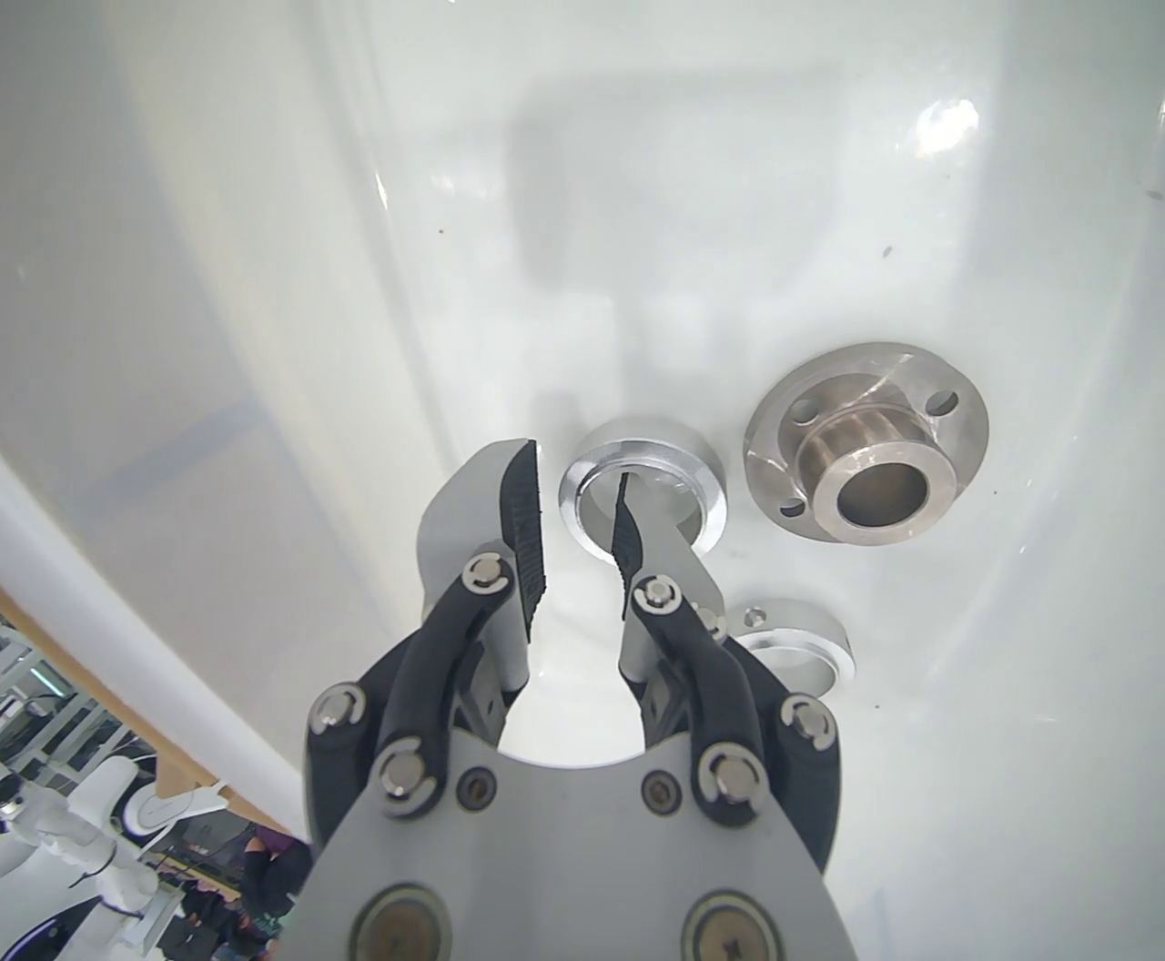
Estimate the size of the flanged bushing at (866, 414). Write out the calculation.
True span: about 4.9 cm
Edge pixels: (866, 342), (866, 546)
Apparent span = 546 - 342 = 204 px
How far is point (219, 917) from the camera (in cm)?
275.1
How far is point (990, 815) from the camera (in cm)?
20.4
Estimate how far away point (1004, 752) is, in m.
0.17
